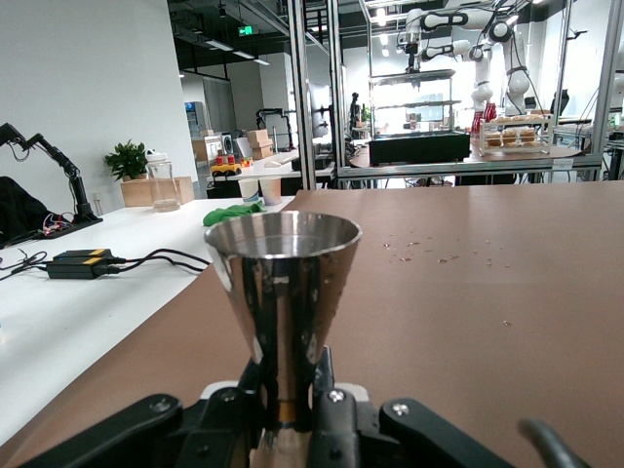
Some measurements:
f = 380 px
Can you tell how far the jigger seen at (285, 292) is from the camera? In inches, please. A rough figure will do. 4 in
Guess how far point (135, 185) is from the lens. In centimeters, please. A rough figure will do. 141 cm
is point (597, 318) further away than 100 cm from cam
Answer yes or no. no
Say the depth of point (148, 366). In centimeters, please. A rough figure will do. 42 cm
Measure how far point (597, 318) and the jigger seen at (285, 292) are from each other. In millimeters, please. 491 mm
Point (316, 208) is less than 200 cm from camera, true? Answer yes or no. yes
